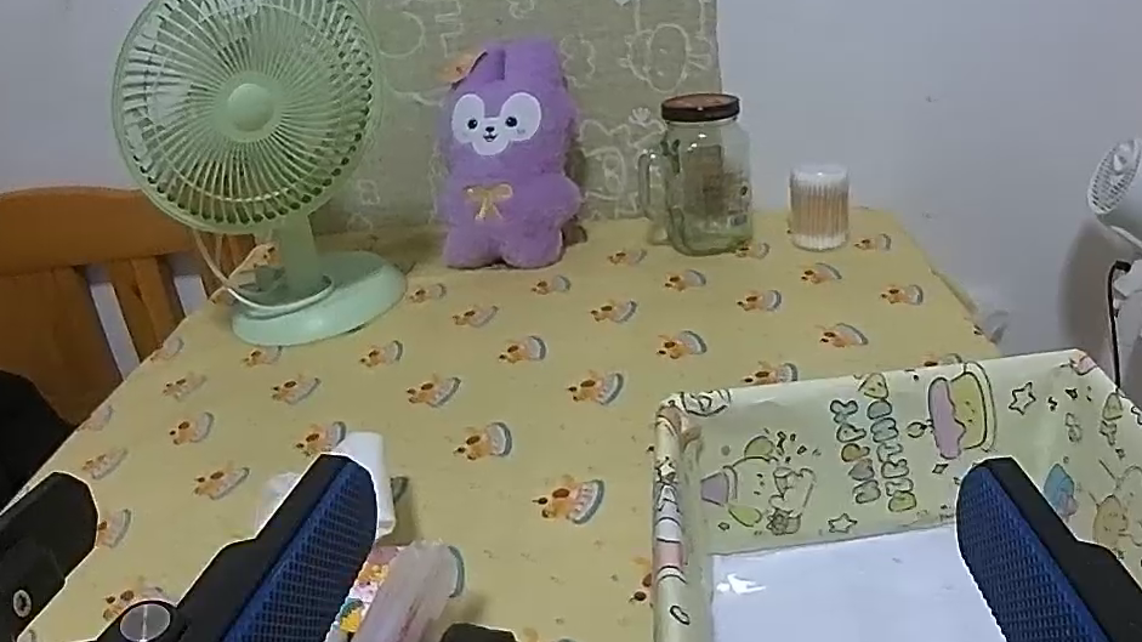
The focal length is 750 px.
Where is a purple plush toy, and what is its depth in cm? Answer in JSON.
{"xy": [511, 195], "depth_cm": 67.9}
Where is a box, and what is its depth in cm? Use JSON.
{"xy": [801, 503], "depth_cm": 31.2}
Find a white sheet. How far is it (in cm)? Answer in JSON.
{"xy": [848, 612], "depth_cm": 29.0}
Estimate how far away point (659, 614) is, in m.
0.20
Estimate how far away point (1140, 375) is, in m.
0.92
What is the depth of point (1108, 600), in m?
0.07
